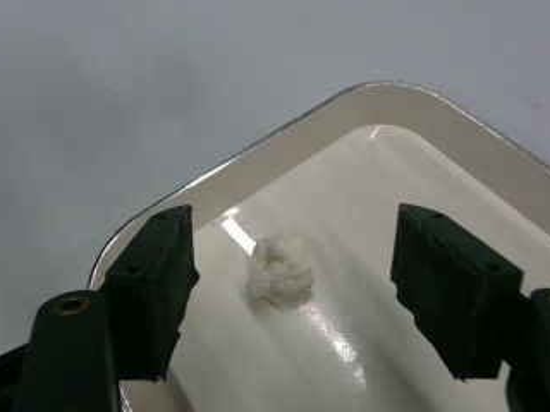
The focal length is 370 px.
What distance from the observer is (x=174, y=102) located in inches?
7.08

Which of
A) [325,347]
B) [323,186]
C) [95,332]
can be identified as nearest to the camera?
[95,332]

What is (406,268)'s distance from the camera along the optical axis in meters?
0.090

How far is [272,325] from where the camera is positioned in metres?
0.122

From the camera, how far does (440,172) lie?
149mm

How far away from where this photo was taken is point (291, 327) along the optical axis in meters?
0.121

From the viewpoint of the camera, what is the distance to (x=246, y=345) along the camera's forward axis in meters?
0.119

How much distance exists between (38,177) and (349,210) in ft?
0.439

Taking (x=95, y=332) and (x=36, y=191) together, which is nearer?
(x=95, y=332)

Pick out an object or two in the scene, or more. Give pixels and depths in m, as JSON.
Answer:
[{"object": "white tray", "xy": [502, 182], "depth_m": 0.139}]

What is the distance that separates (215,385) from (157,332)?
0.190 ft

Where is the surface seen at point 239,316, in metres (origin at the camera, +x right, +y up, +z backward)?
(-0.012, -0.037, -0.123)

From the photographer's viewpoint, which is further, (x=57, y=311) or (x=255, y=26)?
(x=255, y=26)

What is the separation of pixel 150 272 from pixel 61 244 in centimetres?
9.8

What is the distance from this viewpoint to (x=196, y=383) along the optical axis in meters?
0.114

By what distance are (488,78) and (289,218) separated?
0.398ft

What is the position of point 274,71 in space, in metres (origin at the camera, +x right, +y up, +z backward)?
(0.000, 0.068, -0.188)

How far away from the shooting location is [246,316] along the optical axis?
12.3cm
